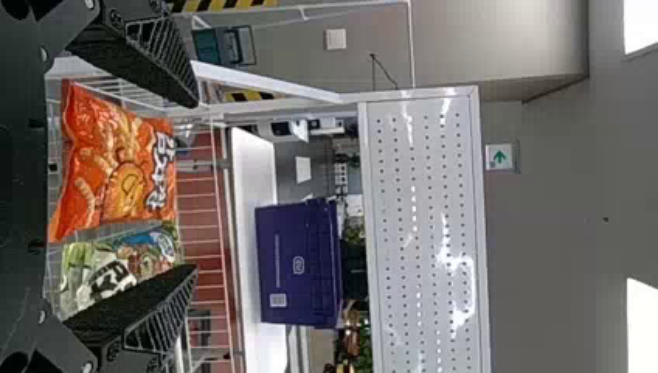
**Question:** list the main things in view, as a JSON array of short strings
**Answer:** ["orange snack bag", "green and white snack bag", "wire rack", "purple crate", "white table", "white perforated panel", "green arrow sign", "black gripper fingers"]

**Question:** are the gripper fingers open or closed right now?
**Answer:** open, apart

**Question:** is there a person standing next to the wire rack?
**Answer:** No, nobody is visible by the rack.

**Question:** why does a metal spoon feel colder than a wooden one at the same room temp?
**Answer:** Metal conducts heat away from your hand faster than wood does.

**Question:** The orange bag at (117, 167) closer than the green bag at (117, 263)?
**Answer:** Yes.

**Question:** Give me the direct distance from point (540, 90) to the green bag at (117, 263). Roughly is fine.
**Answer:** 2.8 m.

